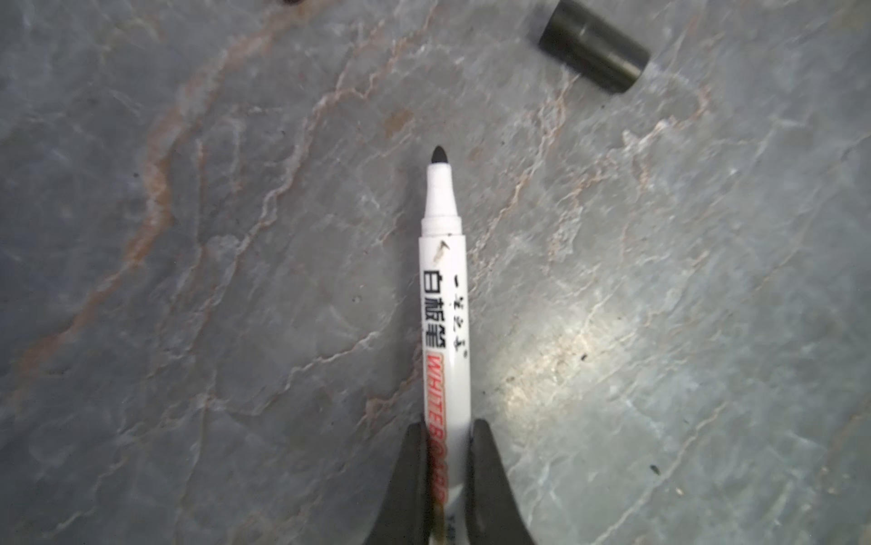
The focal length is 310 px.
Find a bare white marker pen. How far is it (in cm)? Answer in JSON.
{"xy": [442, 241], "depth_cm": 8.5}
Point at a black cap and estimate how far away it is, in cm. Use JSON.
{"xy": [579, 38], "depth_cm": 9.8}
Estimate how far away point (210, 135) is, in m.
0.10
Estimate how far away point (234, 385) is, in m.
0.10
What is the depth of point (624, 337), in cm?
11.0
